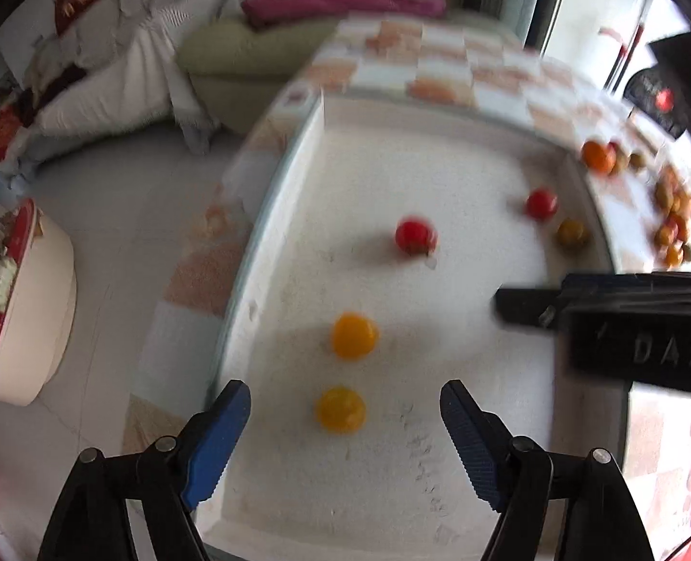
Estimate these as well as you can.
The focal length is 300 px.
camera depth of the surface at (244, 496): 113 mm
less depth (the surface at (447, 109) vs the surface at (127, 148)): The surface at (447, 109)
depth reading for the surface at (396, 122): 207 mm
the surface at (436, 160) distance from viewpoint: 200 mm
